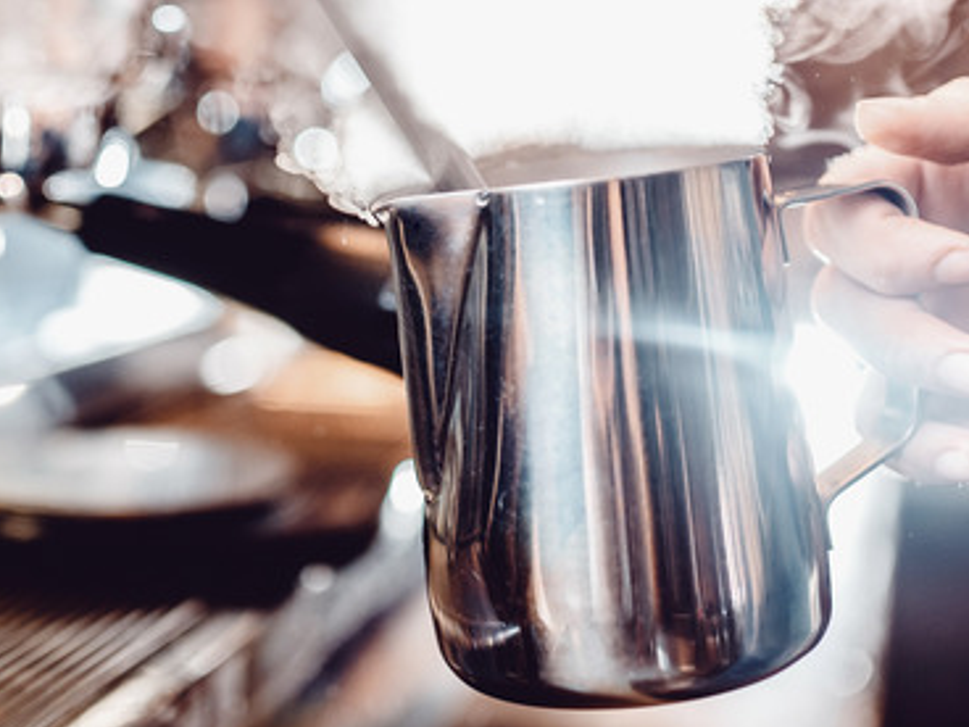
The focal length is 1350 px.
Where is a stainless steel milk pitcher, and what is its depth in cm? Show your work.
Position in the image: (612, 435)
Edge pixels: (580, 183), (654, 699)
Span in pixels = √((654 - 580)² + (699 - 183)²) = 521 px
Real span ≈ 9.8 cm
Depth = focal length × real span / span in pixels = 1350 × 9.8 / 521 = 25.4 cm
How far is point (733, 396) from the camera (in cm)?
26.0
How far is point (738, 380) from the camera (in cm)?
26.1
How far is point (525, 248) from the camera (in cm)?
25.0
